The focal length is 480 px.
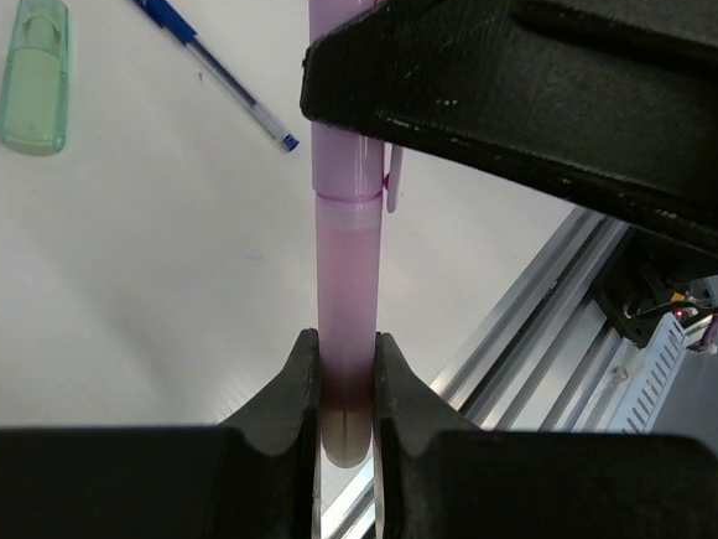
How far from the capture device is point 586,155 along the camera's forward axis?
7.7 cm

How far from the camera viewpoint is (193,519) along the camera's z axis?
3.9cm

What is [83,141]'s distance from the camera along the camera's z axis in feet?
0.796

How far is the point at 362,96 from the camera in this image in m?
0.079

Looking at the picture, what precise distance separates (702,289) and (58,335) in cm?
53.5

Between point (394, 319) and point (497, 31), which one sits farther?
point (394, 319)

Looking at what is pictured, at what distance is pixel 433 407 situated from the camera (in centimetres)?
8.7

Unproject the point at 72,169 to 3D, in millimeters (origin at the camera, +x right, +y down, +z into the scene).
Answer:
(-141, -49, 237)

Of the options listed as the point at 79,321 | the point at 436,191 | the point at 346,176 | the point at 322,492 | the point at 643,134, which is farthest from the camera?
the point at 436,191

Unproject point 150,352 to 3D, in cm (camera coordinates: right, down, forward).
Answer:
(-10.1, 4.0, 23.2)

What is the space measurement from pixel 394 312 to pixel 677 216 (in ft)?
0.770

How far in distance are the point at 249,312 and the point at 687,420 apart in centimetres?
39.2

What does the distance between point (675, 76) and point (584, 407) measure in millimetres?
340

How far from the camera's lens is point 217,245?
0.856ft

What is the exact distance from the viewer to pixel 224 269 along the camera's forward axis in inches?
10.22

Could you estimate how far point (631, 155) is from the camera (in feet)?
0.246

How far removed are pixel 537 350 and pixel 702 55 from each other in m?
0.312

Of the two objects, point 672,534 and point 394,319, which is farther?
point 394,319

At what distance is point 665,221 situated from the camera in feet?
0.236

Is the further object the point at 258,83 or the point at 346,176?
the point at 258,83

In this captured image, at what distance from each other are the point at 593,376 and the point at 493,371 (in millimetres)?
98

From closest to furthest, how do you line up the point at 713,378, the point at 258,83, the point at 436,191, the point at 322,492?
the point at 322,492, the point at 258,83, the point at 436,191, the point at 713,378

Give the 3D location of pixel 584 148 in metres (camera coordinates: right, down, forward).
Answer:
(0.036, -0.019, 0.076)
